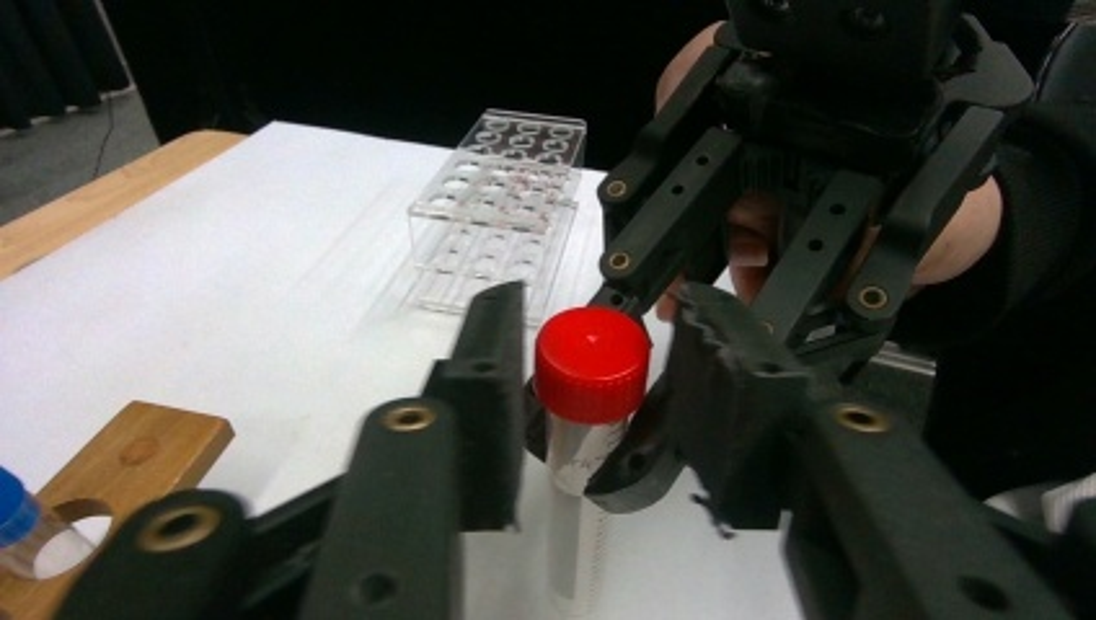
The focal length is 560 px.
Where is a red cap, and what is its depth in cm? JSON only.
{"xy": [593, 362], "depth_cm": 10.1}
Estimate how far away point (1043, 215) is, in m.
0.194
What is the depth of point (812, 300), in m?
0.115
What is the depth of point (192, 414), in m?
0.181
